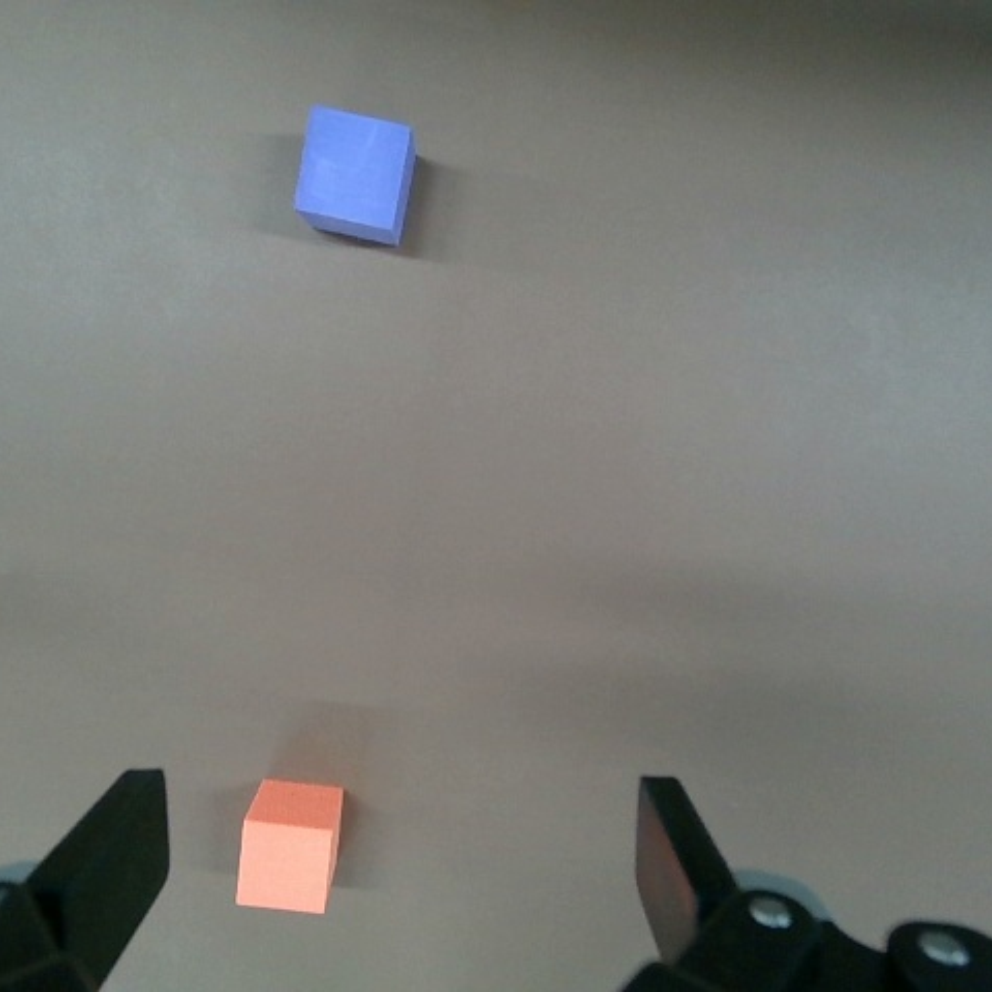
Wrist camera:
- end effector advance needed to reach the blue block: 329 millimeters
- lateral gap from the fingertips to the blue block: left by 46 millimeters
